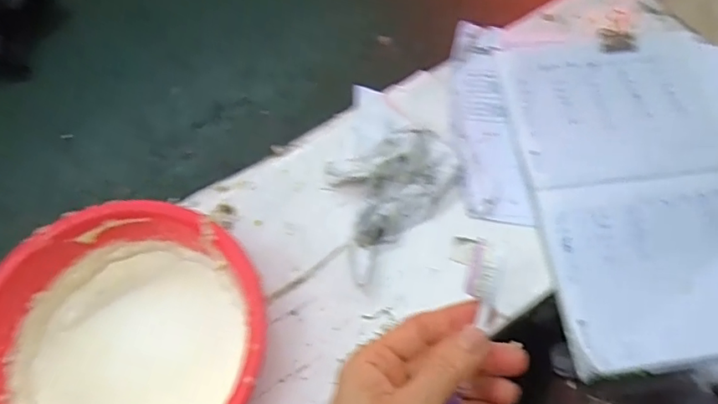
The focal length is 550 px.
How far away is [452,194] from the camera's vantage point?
0.481m

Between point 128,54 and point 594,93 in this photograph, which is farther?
point 128,54

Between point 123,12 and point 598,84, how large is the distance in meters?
0.523

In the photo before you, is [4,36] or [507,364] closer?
[507,364]

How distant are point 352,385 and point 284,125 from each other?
1.097 ft

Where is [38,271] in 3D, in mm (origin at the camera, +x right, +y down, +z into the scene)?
(-226, 49, 405)

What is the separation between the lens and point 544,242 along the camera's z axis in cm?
45.9

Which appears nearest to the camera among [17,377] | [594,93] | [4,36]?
[17,377]

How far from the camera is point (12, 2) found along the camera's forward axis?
23.38 inches

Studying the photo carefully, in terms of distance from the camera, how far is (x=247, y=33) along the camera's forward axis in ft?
2.055

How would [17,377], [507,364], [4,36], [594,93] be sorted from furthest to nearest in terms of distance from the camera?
[4,36], [594,93], [17,377], [507,364]

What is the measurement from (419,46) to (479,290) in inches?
15.20

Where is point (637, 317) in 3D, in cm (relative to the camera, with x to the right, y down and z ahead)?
(22.0, 9.1, 42.9)

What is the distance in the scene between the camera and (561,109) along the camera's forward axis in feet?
1.697

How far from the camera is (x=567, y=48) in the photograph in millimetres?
546

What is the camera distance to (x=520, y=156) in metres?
0.494

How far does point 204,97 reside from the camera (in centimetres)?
58.0

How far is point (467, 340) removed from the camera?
11.77 inches

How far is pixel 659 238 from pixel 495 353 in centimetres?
24.4

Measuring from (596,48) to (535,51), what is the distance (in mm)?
60

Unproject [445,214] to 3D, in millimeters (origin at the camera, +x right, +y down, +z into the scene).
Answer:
(75, 11, 477)

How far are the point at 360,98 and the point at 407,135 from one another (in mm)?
75

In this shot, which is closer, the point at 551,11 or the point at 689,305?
the point at 689,305
